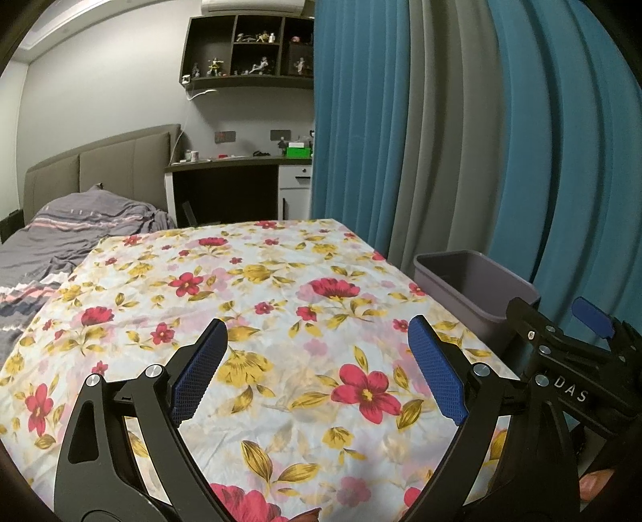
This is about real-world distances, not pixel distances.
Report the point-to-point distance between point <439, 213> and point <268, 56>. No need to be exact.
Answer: It comes to 172 centimeters.
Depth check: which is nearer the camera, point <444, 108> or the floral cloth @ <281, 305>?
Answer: The floral cloth @ <281, 305> is closer to the camera.
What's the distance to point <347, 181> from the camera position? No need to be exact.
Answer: Close to 104 centimeters.
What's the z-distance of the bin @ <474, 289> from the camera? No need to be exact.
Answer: It's roughly 52 centimeters from the lens.
